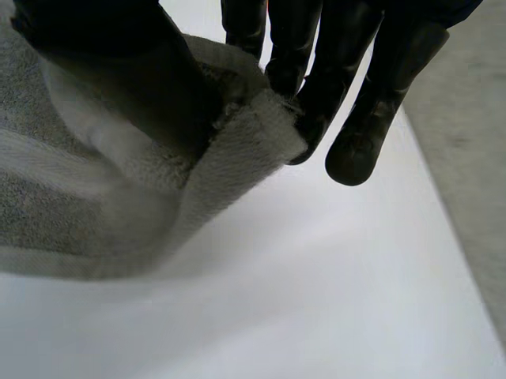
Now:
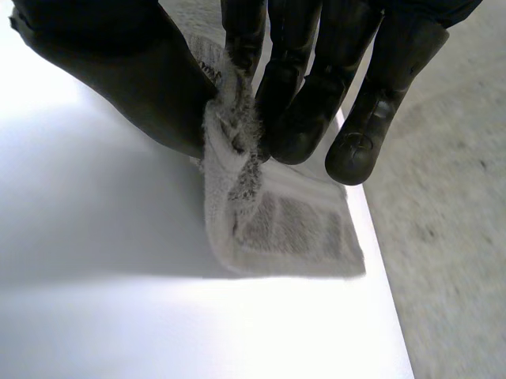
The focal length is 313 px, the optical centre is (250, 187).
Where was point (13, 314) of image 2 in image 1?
[241, 220]
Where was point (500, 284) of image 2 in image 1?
out of view
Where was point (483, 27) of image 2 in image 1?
out of view
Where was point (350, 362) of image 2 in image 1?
[397, 234]
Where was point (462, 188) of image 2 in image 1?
[485, 101]
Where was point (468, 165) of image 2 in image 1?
[488, 81]
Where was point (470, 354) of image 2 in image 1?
[497, 222]
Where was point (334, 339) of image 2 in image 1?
[384, 223]
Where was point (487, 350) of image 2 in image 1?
out of view
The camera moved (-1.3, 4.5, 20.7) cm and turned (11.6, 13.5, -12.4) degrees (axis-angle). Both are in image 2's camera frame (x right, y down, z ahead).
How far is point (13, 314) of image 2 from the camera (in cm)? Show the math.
Same point in image 1: (241, 220)
Lens distortion: small
Without the rotation = (241, 220) rotated by (-11.6, -13.5, 12.4) degrees = (149, 277)
Disparity in x = 149 - 13 = 136 px
Pixels from centre = 149 - 250 = -101 px
Depth = (focal length · move right - pixels from centre · move ahead) / disparity = (313 · (-1.3) - (-101) · 20.7) / 136 = (-406.9 - (-2090.7)) / 136 = 1683.8 / 136 = 12.4 cm
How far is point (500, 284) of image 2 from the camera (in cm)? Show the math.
Same point in image 1: out of view, so can't triangulate
Estimated depth ≈ 39.1 cm
